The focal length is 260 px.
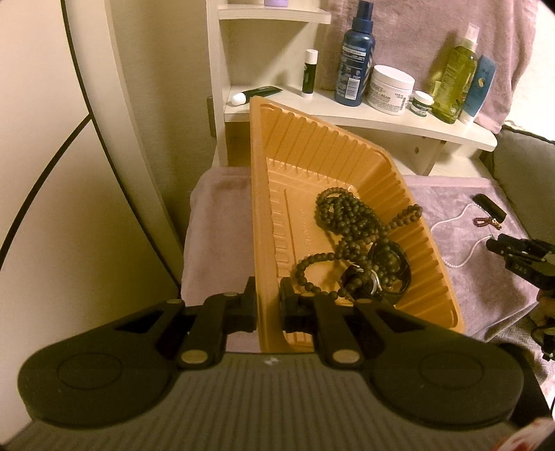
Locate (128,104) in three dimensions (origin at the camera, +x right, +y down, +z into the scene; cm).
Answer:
(-22.1, -17.9, 32.0)

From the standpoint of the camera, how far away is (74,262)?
0.29m

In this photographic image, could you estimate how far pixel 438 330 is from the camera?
6.3 centimetres

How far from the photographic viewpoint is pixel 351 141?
0.31m

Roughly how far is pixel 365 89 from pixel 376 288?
28.7cm

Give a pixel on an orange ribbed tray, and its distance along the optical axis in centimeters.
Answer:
[312,149], 30.7 centimeters

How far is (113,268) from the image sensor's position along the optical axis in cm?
40.9

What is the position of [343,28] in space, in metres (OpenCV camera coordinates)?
(0.096, -0.262, 0.266)

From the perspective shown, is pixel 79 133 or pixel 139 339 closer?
pixel 139 339

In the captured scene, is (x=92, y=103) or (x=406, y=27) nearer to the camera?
(x=406, y=27)

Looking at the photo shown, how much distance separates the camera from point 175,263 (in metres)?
0.69

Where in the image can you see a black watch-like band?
[389,274]

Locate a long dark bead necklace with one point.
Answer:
(347, 215)

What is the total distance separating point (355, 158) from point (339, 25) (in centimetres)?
19.1

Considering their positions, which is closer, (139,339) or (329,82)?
(139,339)

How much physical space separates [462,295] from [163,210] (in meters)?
0.56

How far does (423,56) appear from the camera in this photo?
11.26 inches

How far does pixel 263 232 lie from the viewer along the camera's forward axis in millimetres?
143

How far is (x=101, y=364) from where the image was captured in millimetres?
48

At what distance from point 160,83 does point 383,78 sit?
0.34 metres
